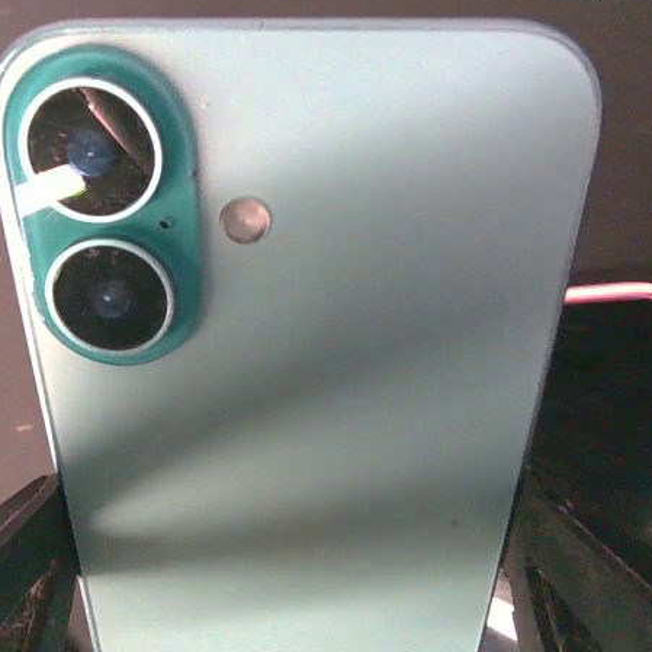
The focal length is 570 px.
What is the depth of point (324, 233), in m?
0.07
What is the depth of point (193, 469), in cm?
8.2
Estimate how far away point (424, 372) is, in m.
0.07
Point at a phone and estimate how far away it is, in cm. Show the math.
Location: (292, 234)
Opposite edges: (28, 336), (552, 336)
Apparent span = 552 - 28 = 524 px
Actual span: about 6.8 cm
Distance = focal length * actual span / apparent span = 570 * 6.8 / 524 = 7.4 cm
